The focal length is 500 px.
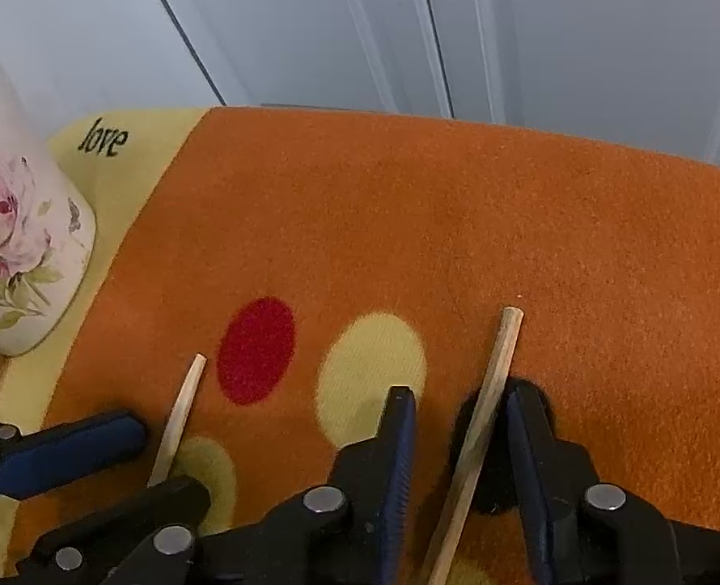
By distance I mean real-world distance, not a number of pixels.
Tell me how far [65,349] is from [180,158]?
0.329 feet

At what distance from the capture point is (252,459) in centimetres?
13.9

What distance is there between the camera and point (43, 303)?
18.6 cm

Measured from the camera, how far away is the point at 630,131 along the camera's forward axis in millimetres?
527

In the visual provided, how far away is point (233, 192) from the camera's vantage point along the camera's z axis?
7.61 inches

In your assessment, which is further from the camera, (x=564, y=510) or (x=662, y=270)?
(x=662, y=270)

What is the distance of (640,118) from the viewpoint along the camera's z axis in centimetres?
50.0

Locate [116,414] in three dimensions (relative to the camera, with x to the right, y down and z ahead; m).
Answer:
(-0.083, 0.040, 0.149)

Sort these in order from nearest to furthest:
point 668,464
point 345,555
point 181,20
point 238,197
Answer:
point 345,555 → point 668,464 → point 238,197 → point 181,20

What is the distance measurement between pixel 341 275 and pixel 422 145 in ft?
0.189

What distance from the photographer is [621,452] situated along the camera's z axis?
10.7cm

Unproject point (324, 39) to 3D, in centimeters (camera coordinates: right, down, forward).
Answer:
(-6.0, -34.5, 62.4)

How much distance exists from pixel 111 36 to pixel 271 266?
67.8cm

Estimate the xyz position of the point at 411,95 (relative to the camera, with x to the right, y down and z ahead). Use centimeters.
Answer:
(6.5, -27.5, 65.7)

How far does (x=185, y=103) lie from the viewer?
795 mm

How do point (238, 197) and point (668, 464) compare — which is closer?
point (668, 464)

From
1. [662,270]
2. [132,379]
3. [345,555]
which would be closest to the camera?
[345,555]

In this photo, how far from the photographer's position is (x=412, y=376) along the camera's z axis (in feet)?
0.444

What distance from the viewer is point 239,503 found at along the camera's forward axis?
13.3 cm

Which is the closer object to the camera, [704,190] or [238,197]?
[704,190]

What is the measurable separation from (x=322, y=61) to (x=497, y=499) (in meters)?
0.681

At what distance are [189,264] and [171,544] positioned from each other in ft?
0.416

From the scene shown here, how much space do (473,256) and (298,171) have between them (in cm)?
7.9
